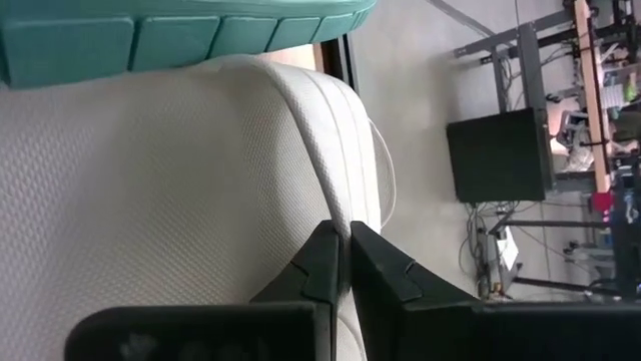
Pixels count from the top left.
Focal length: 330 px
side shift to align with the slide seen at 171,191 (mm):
left: 64
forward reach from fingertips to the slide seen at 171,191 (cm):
1.3
